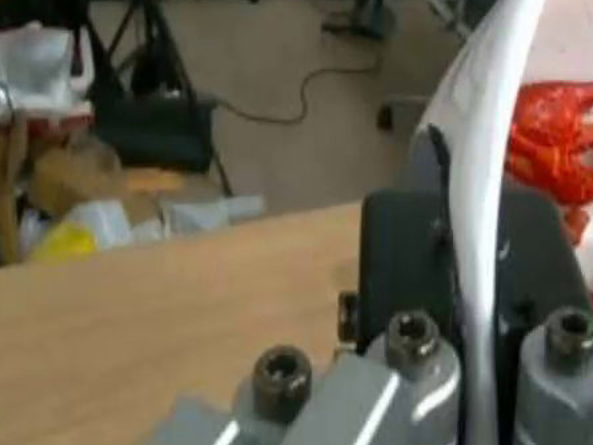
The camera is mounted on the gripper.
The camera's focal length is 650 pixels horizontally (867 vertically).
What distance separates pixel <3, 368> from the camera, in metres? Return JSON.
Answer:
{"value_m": 0.540}
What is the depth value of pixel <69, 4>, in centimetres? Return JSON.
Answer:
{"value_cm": 257.9}
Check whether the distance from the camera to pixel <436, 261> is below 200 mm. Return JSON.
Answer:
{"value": true}
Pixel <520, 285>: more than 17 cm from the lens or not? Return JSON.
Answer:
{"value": false}
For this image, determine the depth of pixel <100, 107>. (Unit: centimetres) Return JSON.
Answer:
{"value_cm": 201.6}
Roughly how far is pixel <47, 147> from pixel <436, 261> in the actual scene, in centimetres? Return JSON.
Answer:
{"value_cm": 183.2}
